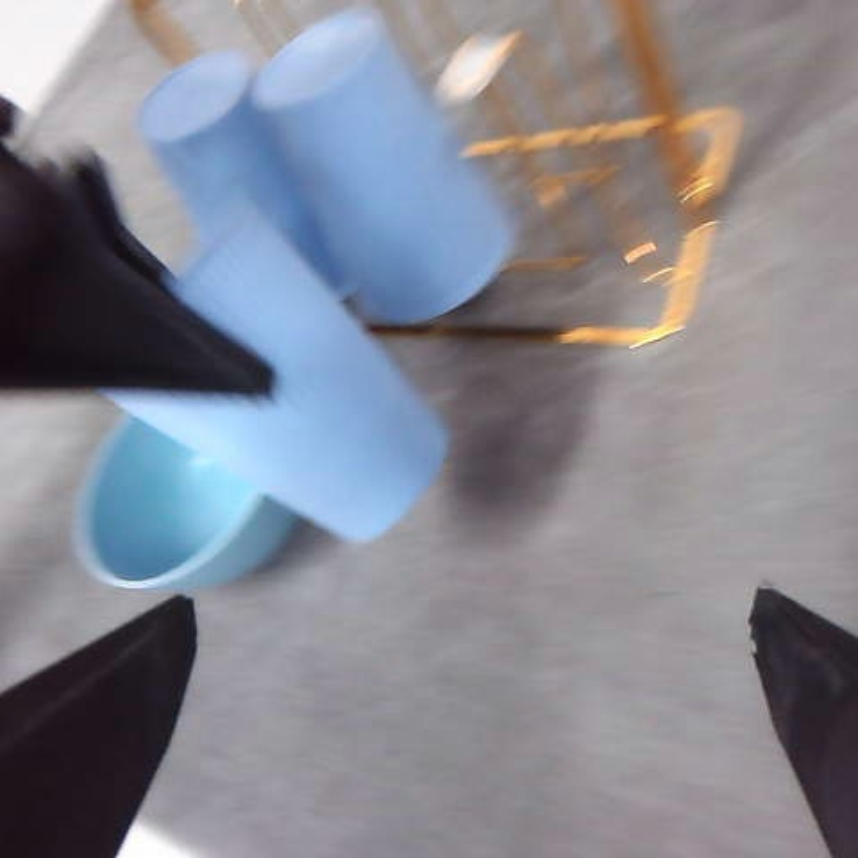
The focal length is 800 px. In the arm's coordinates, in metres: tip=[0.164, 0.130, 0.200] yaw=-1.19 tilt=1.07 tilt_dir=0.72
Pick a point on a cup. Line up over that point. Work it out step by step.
Cup: pixel (415, 224)
Spot straight below the gripper: (770, 810)
Error right in the picture ≈ -0.078 m
Error up in the picture ≈ 0.213 m
Picture right, in the arm's axes = (cos(yaw), sin(yaw)) = (cos(-1.19), sin(-1.19)) = (0.372, -0.928)
Picture up, in the arm's axes = (-sin(yaw), cos(yaw)) = (0.928, 0.372)
Move = error right × picture right + error up × picture up = -0.078 × (0.372, -0.928) + 0.213 × (0.928, 0.372) = (0.169, 0.152) m
Target = tip + move = (0.164, 0.130) + (0.169, 0.152) = (0.333, 0.282) m
Distance to move = √(0.169² + 0.152²) = 0.227 m
Lined up to begin with (within 0.02 m)? 0.227 ≥ 0.02, so no
